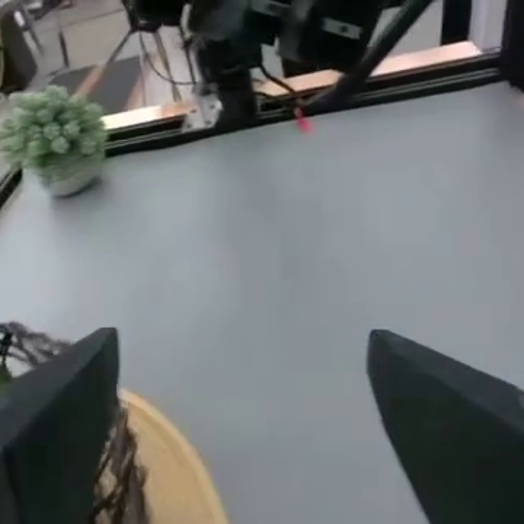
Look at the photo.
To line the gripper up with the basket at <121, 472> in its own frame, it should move 5.6 centimetres left and 14.4 centimetres down.
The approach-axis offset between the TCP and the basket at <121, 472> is 11.3 centimetres.
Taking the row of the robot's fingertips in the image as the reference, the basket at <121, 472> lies below it.
